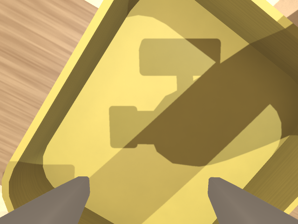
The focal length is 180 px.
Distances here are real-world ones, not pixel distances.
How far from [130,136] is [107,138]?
0.098 ft

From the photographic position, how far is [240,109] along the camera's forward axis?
0.739 feet

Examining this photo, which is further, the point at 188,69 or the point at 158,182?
the point at 158,182

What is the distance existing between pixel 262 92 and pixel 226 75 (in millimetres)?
50

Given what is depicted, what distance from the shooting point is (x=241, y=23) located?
18.4 cm

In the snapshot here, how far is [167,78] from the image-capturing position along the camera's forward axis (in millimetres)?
217

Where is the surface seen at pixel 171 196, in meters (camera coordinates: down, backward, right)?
(0.118, -0.249, 0.032)

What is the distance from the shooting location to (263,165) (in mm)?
241

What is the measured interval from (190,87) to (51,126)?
0.169 metres

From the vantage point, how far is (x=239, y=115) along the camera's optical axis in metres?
0.227

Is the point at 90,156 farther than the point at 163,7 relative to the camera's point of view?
Yes

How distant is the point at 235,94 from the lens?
0.222m

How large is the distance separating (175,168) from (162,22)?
18.4 centimetres

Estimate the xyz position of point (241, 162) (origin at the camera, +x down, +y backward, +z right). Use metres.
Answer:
(0.068, -0.239, 0.125)

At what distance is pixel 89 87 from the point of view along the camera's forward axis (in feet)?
0.717

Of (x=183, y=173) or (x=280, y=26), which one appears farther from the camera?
(x=183, y=173)

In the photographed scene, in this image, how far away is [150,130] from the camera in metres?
0.230

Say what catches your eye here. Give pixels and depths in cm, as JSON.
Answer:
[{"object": "bin", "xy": [168, 113], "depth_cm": 22.6}]
